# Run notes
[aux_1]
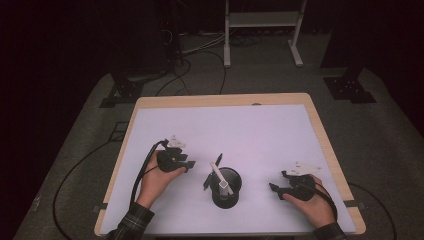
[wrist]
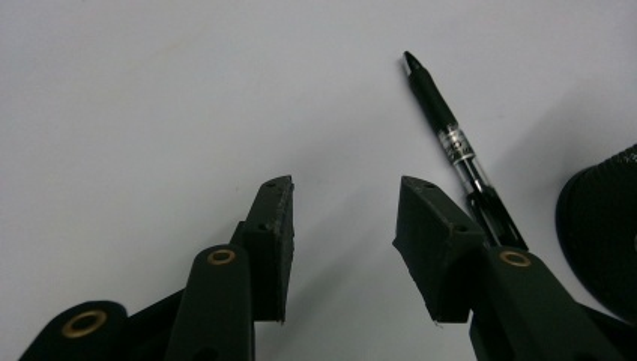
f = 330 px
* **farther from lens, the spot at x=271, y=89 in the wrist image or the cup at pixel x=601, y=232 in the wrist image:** The spot at x=271, y=89 in the wrist image.
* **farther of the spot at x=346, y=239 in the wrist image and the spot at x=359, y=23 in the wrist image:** The spot at x=359, y=23 in the wrist image.
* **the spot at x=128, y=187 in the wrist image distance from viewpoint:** 16 cm.
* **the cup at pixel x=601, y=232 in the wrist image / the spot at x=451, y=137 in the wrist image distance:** 7 cm.
